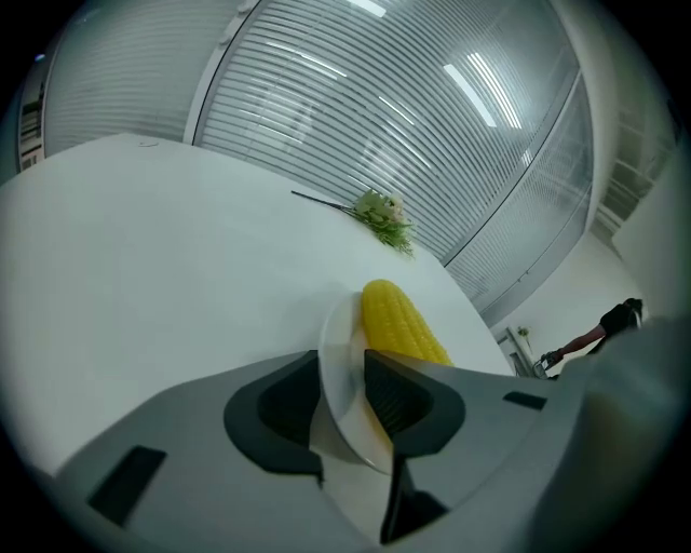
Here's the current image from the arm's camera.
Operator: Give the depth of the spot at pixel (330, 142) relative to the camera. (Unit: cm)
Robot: 35.9 cm
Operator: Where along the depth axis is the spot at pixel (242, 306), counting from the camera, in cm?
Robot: 11.1 cm
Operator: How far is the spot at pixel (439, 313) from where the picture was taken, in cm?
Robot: 28.1 cm
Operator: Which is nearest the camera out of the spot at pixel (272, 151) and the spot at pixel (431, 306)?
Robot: the spot at pixel (431, 306)
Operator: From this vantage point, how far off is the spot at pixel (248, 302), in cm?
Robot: 11.6 cm
